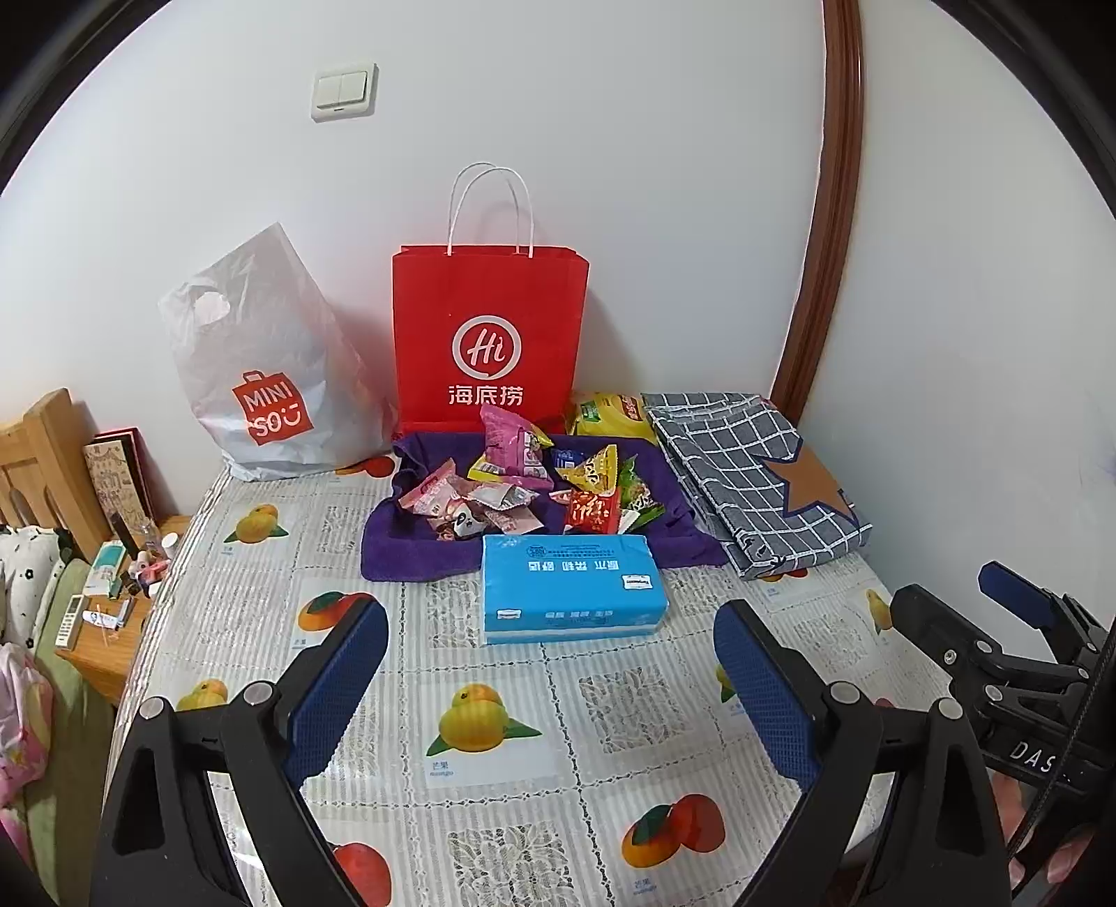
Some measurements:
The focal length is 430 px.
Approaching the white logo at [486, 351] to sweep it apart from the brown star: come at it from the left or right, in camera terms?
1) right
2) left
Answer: 1
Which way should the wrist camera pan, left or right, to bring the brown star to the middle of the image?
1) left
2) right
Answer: 2
